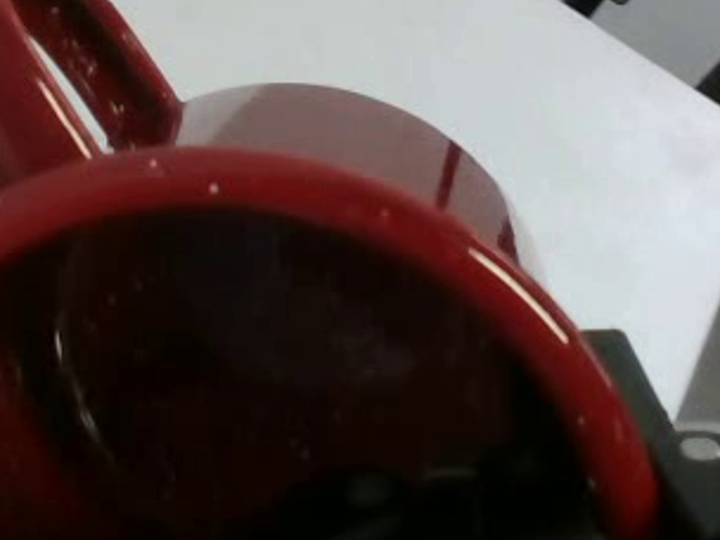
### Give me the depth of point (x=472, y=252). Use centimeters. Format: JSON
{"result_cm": 14.0}

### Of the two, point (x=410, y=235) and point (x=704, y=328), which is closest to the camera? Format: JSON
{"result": "point (x=410, y=235)"}

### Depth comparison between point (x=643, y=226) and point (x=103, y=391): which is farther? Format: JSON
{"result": "point (x=643, y=226)"}

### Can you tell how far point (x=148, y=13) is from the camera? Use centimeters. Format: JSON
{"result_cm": 59.2}

